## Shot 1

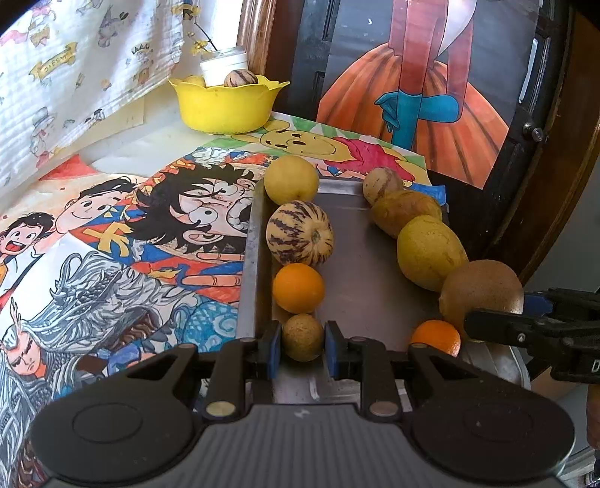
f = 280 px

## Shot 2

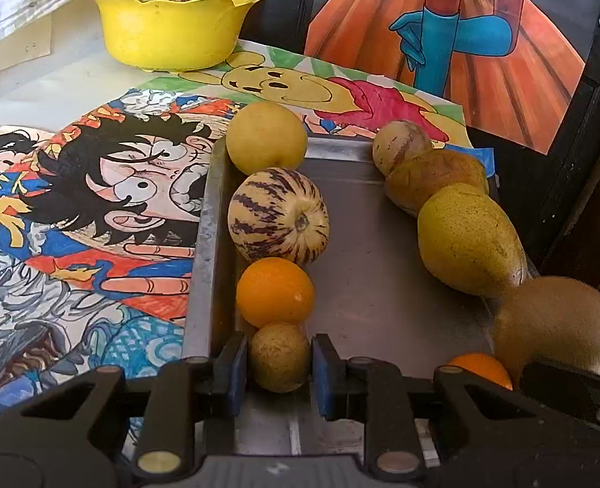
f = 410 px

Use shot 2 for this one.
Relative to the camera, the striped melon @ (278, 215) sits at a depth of 18.2 centimetres.
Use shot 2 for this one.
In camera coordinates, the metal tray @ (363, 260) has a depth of 23.3 centimetres.
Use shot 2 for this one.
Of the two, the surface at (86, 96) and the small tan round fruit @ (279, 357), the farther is the surface at (86, 96).
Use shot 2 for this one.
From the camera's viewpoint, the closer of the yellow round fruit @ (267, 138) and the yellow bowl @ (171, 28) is the yellow round fruit.
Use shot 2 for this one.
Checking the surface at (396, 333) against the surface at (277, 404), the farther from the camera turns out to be the surface at (396, 333).
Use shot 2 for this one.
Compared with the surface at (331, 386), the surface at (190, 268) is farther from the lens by 10.1 centimetres.
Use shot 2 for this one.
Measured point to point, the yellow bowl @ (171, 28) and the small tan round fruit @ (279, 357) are 38.4 centimetres apart.
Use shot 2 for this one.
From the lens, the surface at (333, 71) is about 54.5 centimetres away.
